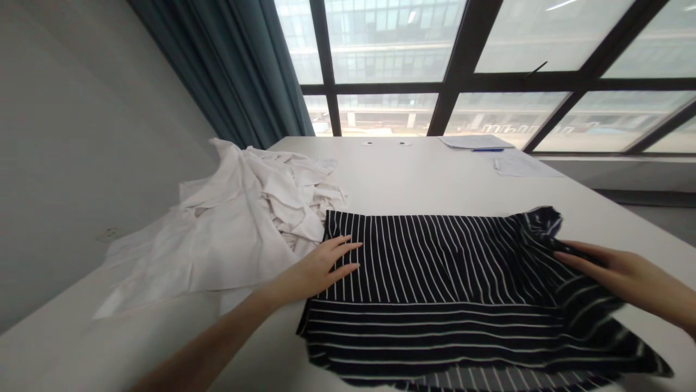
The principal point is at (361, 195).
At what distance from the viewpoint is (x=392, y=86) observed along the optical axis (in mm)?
1165

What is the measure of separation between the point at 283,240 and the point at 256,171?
10.54 inches

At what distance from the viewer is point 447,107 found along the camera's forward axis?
1194mm

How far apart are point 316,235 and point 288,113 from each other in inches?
46.71

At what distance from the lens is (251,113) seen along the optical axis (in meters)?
1.111

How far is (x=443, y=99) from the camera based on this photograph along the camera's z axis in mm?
1166

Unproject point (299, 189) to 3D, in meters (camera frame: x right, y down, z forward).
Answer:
(-0.159, -0.022, 0.434)

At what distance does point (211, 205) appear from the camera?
0.424m

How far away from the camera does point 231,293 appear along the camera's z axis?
0.940ft

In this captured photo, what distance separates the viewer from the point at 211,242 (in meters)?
0.338

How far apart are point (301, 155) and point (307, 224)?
1.138ft

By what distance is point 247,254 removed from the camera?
0.326 metres

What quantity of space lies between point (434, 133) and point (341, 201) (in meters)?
1.268

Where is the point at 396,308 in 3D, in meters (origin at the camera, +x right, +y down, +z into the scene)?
(0.054, 0.232, 0.263)

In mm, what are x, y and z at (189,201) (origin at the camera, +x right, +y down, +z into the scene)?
(-429, 20, 422)

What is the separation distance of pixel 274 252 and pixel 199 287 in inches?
5.59

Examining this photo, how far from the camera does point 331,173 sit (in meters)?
0.627
